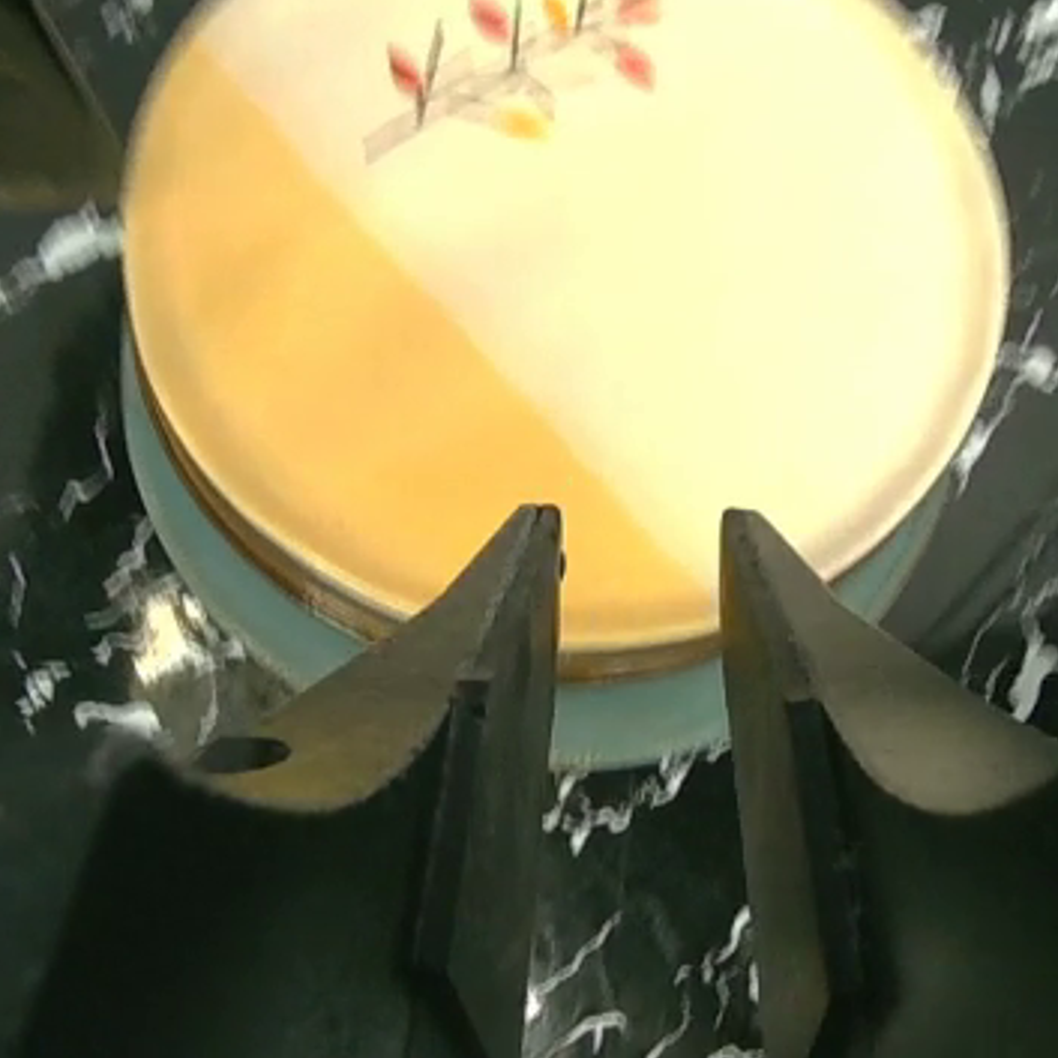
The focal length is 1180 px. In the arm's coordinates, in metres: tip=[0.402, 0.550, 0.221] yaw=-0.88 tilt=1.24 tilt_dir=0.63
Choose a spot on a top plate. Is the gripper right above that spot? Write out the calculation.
Top plate: pixel (549, 184)
Going straight down, the gripper lands at: (508, 693)
Gap right in the image ≈ -0.001 m
Gap up in the image ≈ 0.111 m
Image right, in the arm's axes = (cos(yaw), sin(yaw)) = (cos(-0.88), sin(-0.88)) = (0.637, -0.771)
Image up, in the arm's axes = (-sin(yaw), cos(yaw)) = (0.771, 0.637)
Move = gap right × image right + gap up × image up = -0.001 × (0.637, -0.771) + 0.111 × (0.771, 0.637) = (0.085, 0.071) m
Target = tip + move = (0.402, 0.550) + (0.085, 0.071) = (0.487, 0.621) m
Length of the move = √(0.085² + 0.071²) = 0.111 m
Lined up (within 0.02 m)? 0.111 ≥ 0.02, so no
